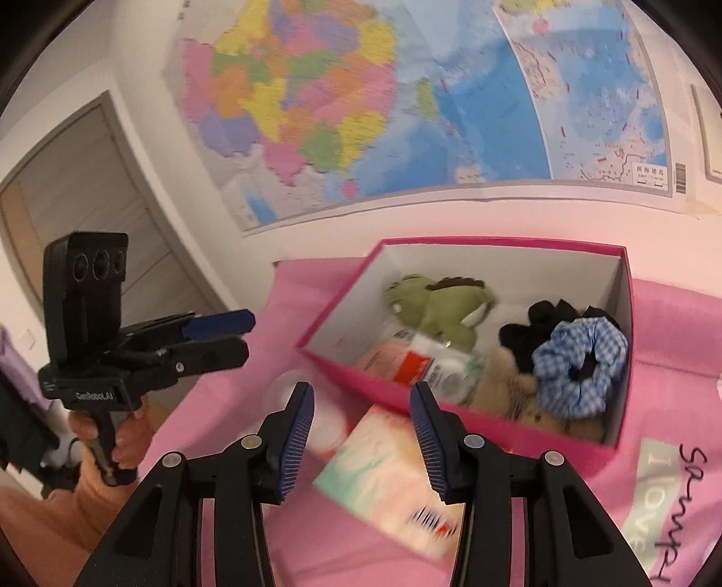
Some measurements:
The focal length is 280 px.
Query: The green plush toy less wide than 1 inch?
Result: no
